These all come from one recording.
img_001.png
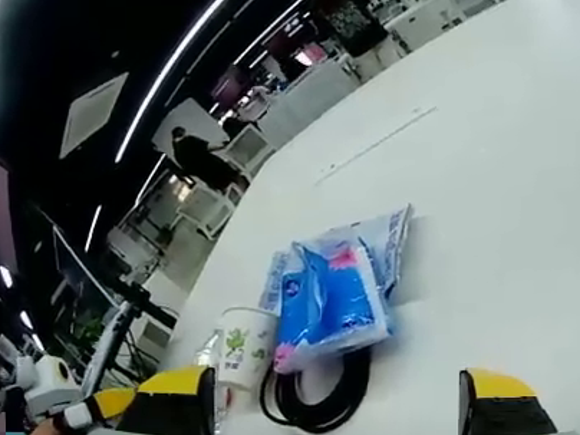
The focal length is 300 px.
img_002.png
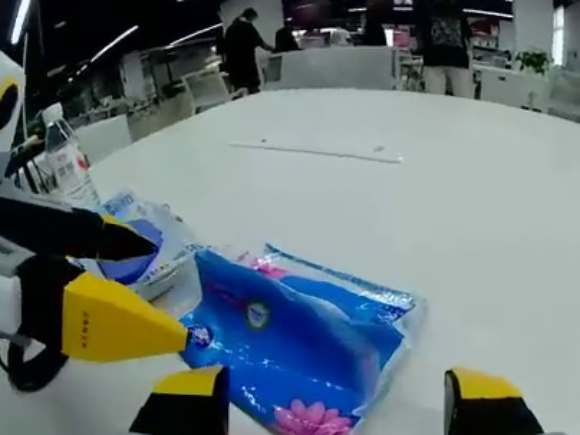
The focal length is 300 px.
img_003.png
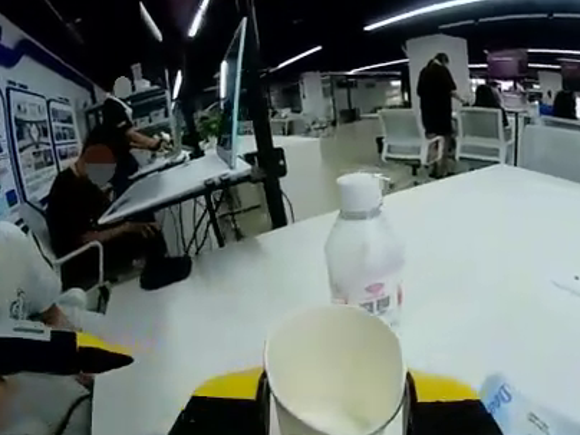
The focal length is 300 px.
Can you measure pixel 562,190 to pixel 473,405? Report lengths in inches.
about 33.3 inches

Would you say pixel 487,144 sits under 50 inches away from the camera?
no

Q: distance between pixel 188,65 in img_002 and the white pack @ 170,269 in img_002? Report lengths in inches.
about 229.4 inches

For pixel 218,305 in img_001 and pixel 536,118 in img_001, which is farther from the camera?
pixel 218,305 in img_001

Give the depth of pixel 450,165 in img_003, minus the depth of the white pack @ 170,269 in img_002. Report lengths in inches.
101.0 inches

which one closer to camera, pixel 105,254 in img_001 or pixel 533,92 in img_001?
pixel 533,92 in img_001

